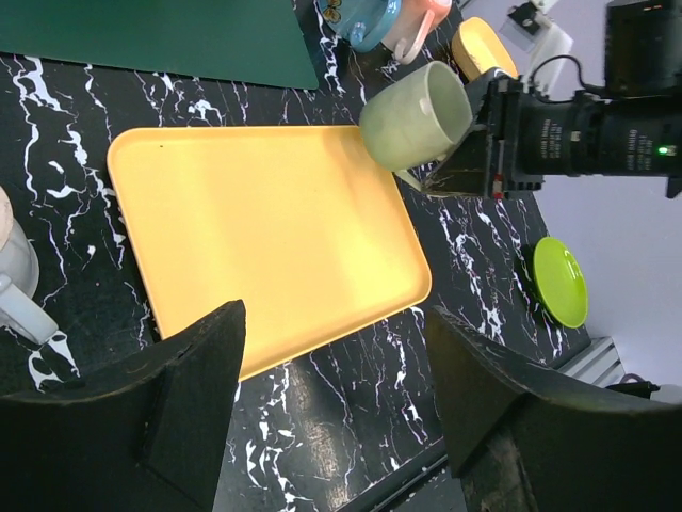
<question>If the pale green mug were moved slightly rightward in the frame, would it get farther from the handle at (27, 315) in the image?</question>
<answer>yes</answer>
<question>To keep clear of the handle, which way should the gripper head, right or left, from the camera's view?</question>
<answer>right</answer>
<question>Would a student be correct in claiming the camera is closer to the pale green mug than to the handle?</question>
<answer>no</answer>
<question>Turn the image a quarter turn counterclockwise. Which of the handle or the pale green mug would then be further right?</question>
<answer>the handle</answer>
<question>If you set aside whichever of the pale green mug and the handle is farther from the camera, is the pale green mug what remains?</question>
<answer>no</answer>
<question>If I rotate the picture 270 degrees clockwise, is the gripper above or below the pale green mug?</question>
<answer>below</answer>
